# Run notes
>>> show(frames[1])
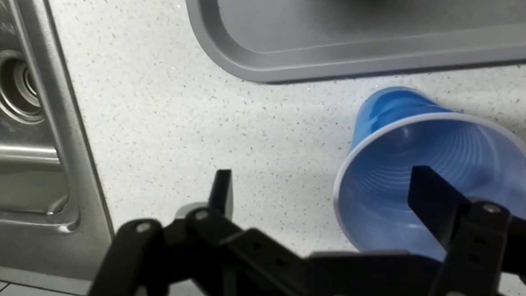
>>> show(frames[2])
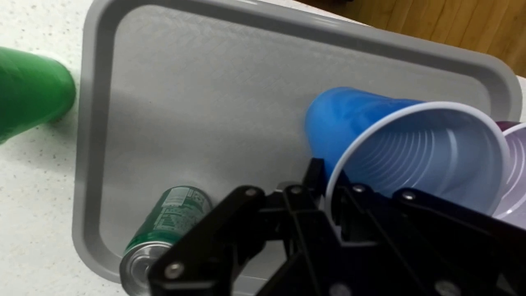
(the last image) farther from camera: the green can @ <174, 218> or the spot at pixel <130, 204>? The spot at pixel <130, 204>.
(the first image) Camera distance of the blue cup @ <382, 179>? About 9.2 inches.
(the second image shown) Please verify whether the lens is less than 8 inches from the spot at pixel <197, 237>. yep
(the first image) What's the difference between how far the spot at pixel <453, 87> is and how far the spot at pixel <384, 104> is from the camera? I'd say 1.5 inches.
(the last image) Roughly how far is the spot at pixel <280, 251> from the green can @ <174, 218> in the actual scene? Best guess: 5.7 inches.
